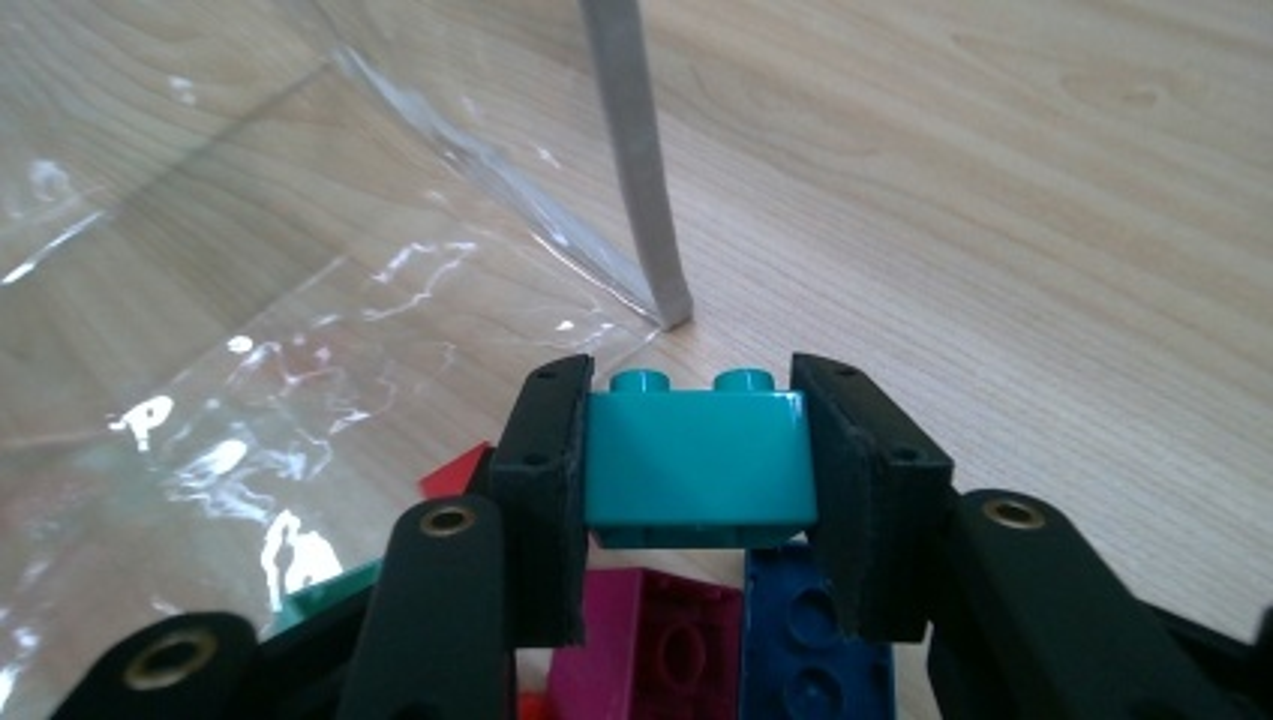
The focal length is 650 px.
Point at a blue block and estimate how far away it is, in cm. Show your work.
Pixel: (701, 469)
Opposite edges: (701, 391), (701, 544)
Apparent size = 544 − 391 = 153 px
Actual size ≈ 2.2 cm
Distance = focal length × actual size ÷ apparent size = 650 × 2.2 ÷ 153 = 9.3 cm
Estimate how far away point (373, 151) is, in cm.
24.4
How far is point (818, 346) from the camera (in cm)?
18.3
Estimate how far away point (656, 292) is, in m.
0.179
